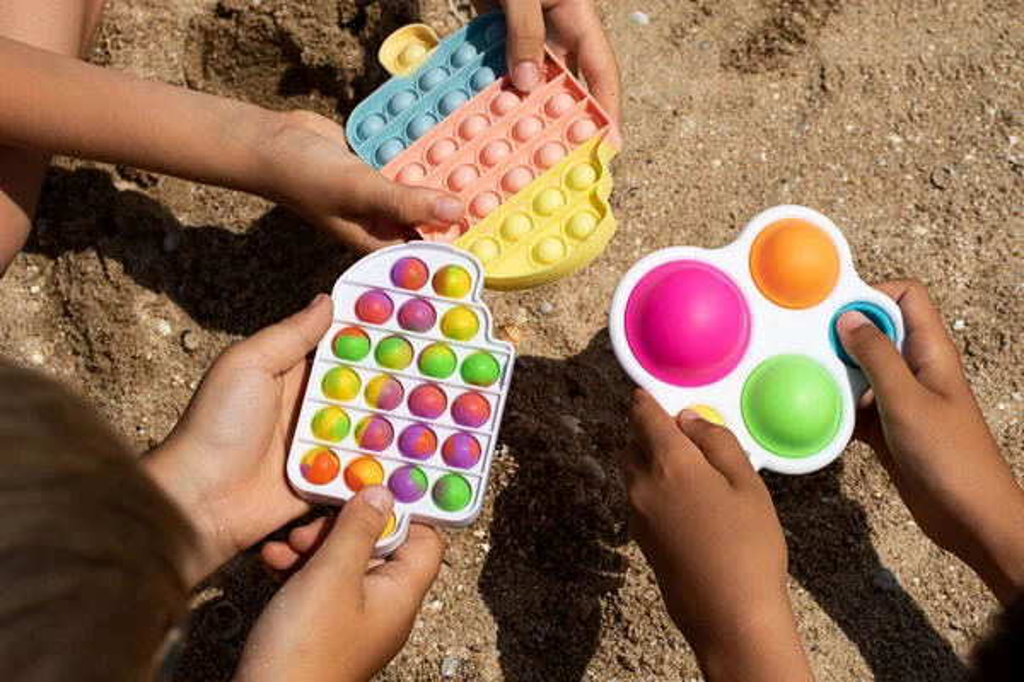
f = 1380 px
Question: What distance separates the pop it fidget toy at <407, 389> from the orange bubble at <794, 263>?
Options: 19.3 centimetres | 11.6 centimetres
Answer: 19.3 centimetres

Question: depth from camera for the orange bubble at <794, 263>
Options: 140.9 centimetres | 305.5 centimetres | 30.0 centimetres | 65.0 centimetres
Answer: 65.0 centimetres

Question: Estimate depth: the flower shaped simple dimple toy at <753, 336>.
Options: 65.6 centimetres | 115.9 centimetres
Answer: 65.6 centimetres

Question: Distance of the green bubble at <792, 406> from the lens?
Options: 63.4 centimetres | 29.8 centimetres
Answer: 63.4 centimetres

